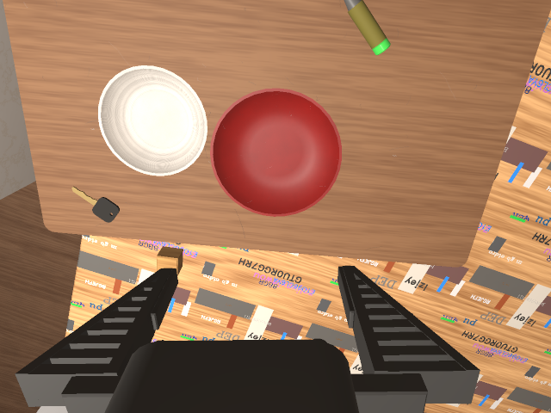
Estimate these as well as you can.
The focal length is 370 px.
- Less than 1 meter between the lens and the key near column 100, row 206?
- yes
- Which is farther away in this picture, the bowl near column 275, row 152 or the marker near column 368, row 26? Use a full sentence.
- Out of the bowl near column 275, row 152 and the marker near column 368, row 26, the one further from the camera is the bowl.
- I need to know if the block near column 170, row 258 is closer than 1 meter to the camera.
- yes
